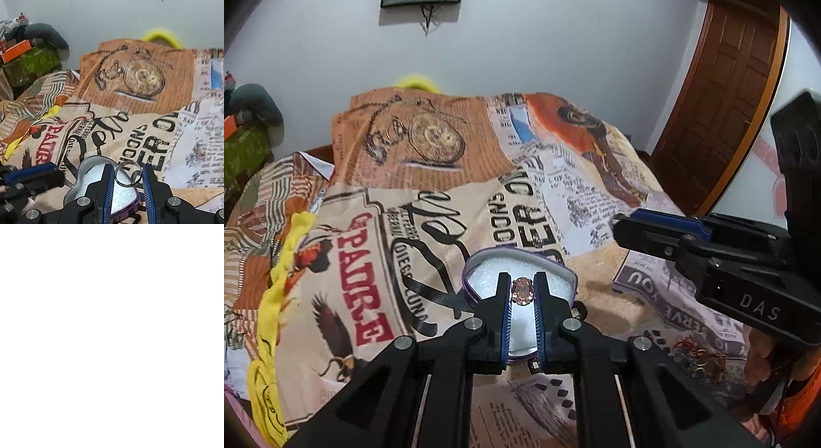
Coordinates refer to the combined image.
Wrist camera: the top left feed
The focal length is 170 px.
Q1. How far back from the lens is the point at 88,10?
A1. 49.1 in

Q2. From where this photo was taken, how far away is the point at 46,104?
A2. 35.0 in

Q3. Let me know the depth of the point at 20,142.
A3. 13.8 in

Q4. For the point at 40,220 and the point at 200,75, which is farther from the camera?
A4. the point at 200,75

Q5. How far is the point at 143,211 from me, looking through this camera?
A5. 7.4 in

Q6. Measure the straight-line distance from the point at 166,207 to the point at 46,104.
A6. 36.0 in

